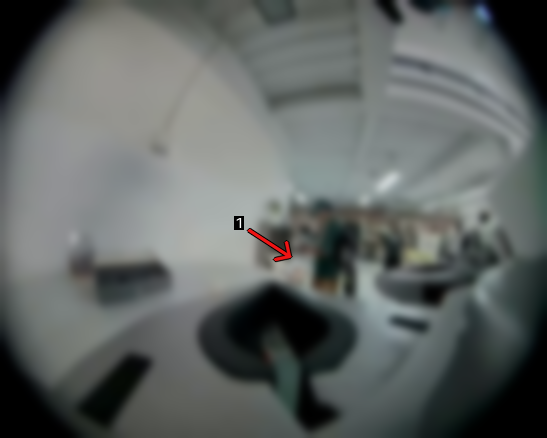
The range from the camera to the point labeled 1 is 1.95 m.
